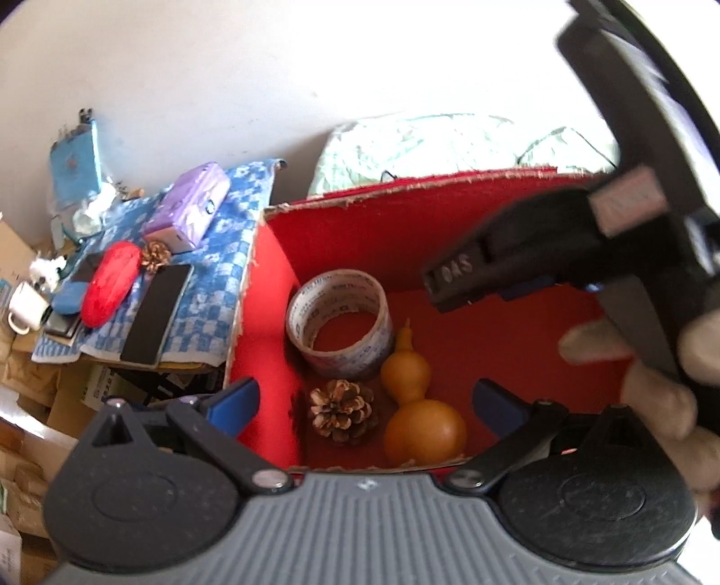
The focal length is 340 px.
How far off is point (545, 161) from point (452, 177), in centimetres? Digits only.

31.9

Estimate the camera's range to point (335, 28). (Unit: centimetres) Digits only.

43.3

Report the depth value at point (452, 177). (Unit: centimetres) Digits only.

22.8

Compared to point (112, 348), how much farther from the lens is point (508, 93), in centimetres? Digits only.

12.0

Pick the farther one: point (545, 161) or point (330, 104).

point (330, 104)

